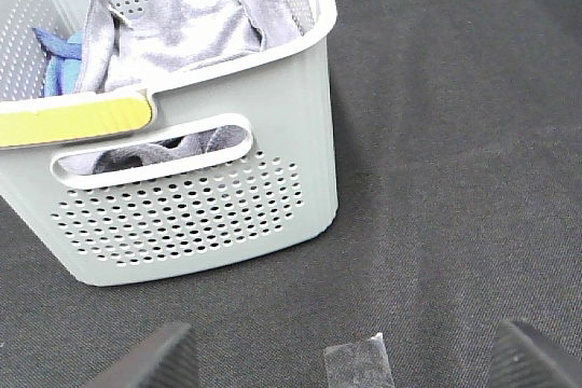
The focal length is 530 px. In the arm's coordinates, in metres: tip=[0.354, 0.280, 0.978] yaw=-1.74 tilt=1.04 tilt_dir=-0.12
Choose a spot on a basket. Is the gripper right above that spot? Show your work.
Basket: pixel (217, 216)
Where the gripper would land: below the image
Error right in the image ≈ -0.104 m
Error up in the image ≈ 0.196 m
Image right, in the arm's axes = (cos(yaw), sin(yaw)) = (cos(-1.74), sin(-1.74)) = (-0.168, -0.986)
Image up, in the arm's axes = (-sin(yaw), cos(yaw)) = (0.986, -0.168)
Move = error right × image right + error up × image up = -0.104 × (-0.168, -0.986) + 0.196 × (0.986, -0.168) = (0.211, 0.070) m
New position = tip + move = (0.354, 0.280) + (0.211, 0.070) = (0.565, 0.350) m
Length of the move = √(0.211² + 0.070²) = 0.222 m
Lined up (within 0.02 m)? 0.222 ≥ 0.02, so no
